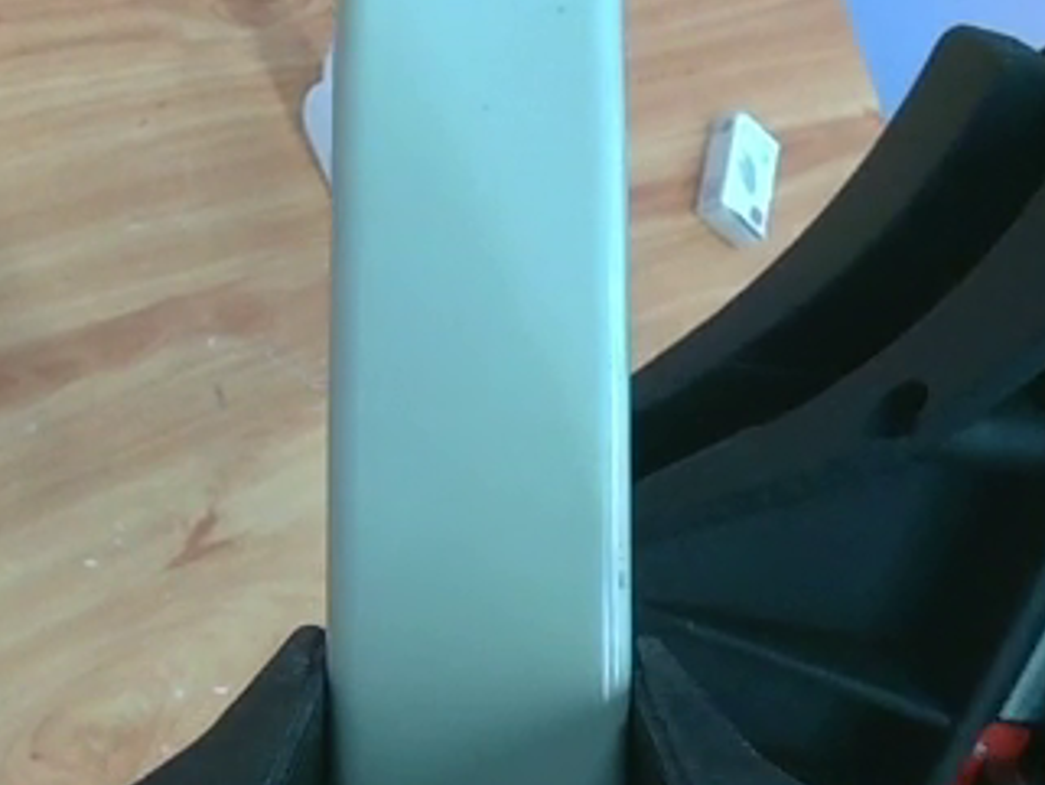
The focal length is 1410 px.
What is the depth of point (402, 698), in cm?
12.3
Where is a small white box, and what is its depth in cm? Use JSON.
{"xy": [734, 200], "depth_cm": 62.3}
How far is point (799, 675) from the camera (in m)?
0.19
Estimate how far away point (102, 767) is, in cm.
38.3
